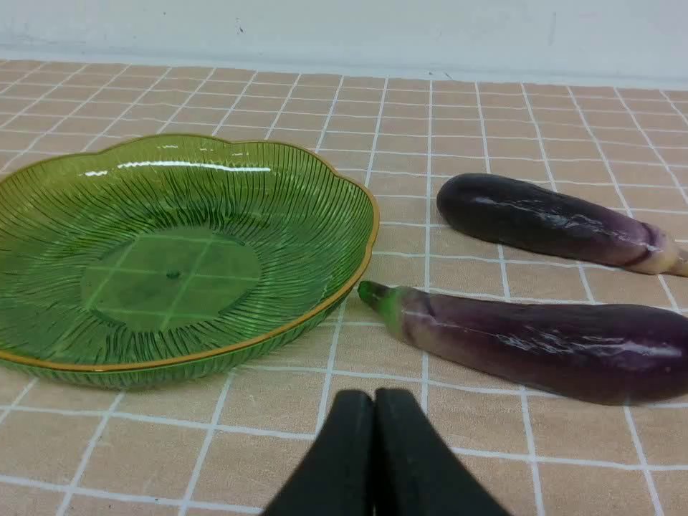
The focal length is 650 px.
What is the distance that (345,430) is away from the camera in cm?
9.7

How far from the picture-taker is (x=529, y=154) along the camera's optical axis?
0.55m

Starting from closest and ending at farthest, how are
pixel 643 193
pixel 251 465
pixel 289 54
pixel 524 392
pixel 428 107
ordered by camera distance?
1. pixel 251 465
2. pixel 524 392
3. pixel 643 193
4. pixel 428 107
5. pixel 289 54

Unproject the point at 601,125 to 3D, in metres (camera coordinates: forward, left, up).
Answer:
(0.597, -0.236, 0.122)

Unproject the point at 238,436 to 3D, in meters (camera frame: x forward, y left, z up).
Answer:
(0.295, 0.048, -0.081)

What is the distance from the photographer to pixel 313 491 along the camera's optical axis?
0.266ft

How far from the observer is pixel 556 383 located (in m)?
0.31

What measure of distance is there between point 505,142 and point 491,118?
55mm

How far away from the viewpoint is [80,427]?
299 mm

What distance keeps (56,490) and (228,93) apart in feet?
1.58

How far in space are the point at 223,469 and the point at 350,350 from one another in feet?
0.31

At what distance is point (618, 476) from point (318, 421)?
13.2 cm

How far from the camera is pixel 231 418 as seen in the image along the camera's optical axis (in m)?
0.30

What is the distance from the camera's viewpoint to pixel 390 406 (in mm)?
106

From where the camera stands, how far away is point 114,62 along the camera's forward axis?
0.76 meters

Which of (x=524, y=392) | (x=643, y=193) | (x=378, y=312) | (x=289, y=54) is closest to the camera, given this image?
(x=524, y=392)

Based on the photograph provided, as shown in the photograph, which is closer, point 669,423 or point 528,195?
point 669,423

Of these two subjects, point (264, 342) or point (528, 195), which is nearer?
point (264, 342)

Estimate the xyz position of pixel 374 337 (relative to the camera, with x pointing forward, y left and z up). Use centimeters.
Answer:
(35.0, -1.6, -4.3)

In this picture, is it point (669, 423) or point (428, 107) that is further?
point (428, 107)

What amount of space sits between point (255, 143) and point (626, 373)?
0.29 m

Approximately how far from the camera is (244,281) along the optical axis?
15.55 inches

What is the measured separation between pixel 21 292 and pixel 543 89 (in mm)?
534
